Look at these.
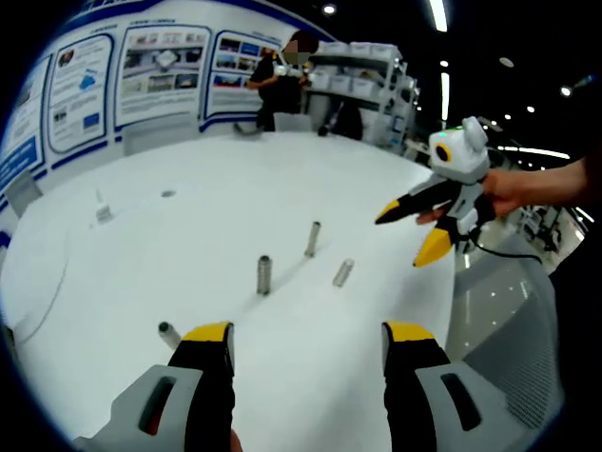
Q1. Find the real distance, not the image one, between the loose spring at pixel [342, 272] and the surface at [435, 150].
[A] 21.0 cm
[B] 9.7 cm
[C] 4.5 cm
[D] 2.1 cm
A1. [A]

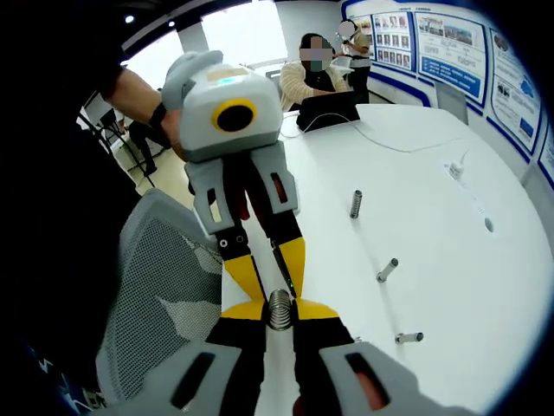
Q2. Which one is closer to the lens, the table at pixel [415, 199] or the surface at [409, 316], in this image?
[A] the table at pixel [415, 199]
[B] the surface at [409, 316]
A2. [B]

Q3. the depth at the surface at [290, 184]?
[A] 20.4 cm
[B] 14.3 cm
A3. [B]

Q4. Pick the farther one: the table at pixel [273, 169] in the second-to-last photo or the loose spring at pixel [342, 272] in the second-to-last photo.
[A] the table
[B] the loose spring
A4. [A]

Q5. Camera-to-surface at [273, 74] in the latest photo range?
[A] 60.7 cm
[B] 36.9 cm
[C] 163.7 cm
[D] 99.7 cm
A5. [D]

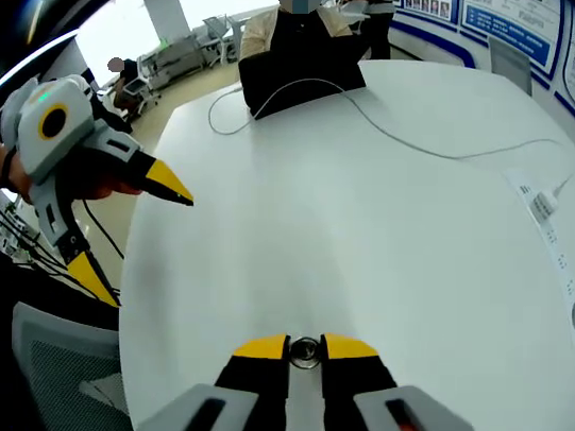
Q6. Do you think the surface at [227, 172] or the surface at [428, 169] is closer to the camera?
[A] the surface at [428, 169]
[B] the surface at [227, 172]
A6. [A]

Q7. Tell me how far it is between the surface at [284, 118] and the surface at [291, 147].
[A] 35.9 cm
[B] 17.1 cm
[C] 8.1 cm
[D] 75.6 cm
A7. [C]

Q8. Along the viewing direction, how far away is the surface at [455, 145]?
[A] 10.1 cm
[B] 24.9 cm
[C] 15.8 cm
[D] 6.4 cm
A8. [B]

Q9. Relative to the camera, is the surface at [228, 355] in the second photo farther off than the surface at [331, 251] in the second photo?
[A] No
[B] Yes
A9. [A]

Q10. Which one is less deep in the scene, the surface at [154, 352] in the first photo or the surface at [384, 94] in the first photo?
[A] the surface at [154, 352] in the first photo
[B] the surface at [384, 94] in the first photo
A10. [A]

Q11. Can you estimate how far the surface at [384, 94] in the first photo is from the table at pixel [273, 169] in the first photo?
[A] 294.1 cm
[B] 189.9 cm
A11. [B]

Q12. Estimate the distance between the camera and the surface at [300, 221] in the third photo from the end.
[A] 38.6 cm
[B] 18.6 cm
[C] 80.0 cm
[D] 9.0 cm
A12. [A]

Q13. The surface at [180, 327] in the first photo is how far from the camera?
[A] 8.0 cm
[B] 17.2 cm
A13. [B]

